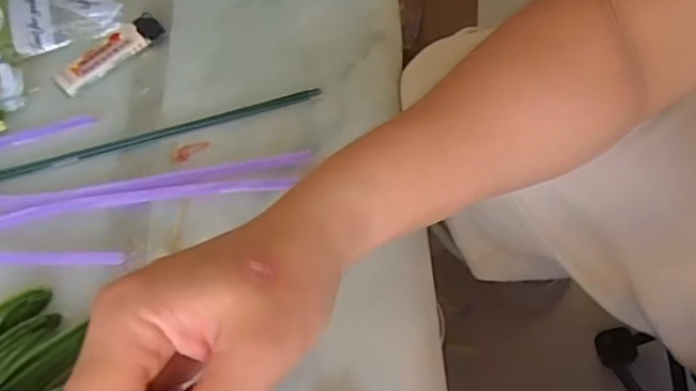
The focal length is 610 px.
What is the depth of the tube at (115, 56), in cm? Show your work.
Endpoints: (59, 86), (157, 20)
Actual size ~ 8.2 cm
Size in the image = sqrt((157 - 59)**2 + (86 - 20)**2) = 118 px
Depth = focal length * actual size / size in the image = 610 * 8.2 / 118 = 42.4 cm
